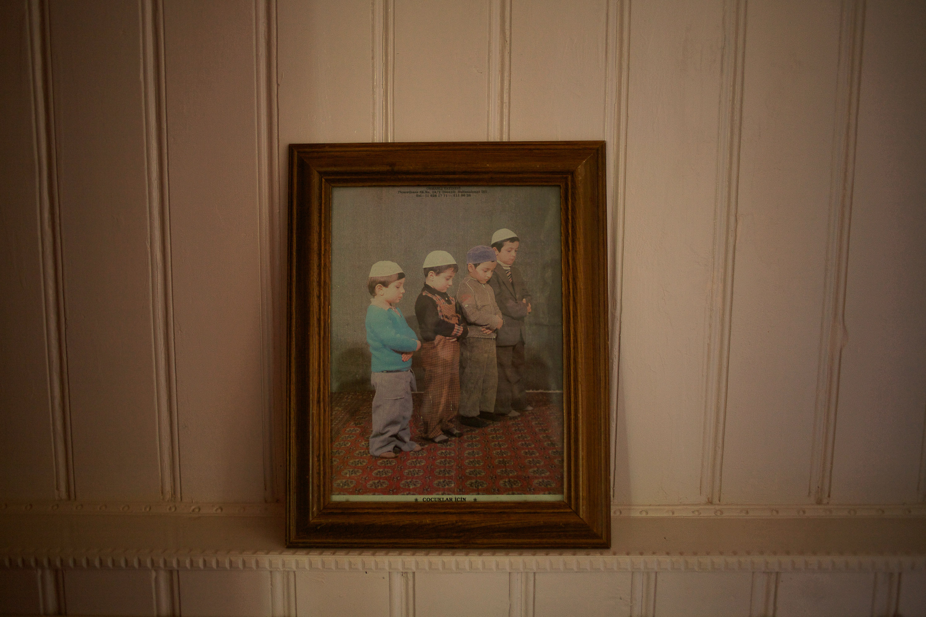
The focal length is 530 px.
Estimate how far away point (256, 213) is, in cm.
42.5
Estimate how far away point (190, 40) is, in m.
0.415
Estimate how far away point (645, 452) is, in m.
0.437
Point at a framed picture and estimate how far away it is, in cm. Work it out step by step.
Location: (447, 347)
Endpoints: (447, 144), (447, 547)
Apparent size = 547 - 144 = 403 px
Real size ~ 31.2 cm
Depth = focal length * real size / apparent size = 530 * 31.2 / 403 = 41.0 cm
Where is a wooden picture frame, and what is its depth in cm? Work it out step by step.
Location: (575, 327)
Endpoints: (447, 144), (450, 547)
Apparent size = sqrt((450 - 447)**2 + (547 - 144)**2) = 403 px
Real size ~ 30.8 cm
Depth = focal length * real size / apparent size = 530 * 30.8 / 403 = 40.5 cm
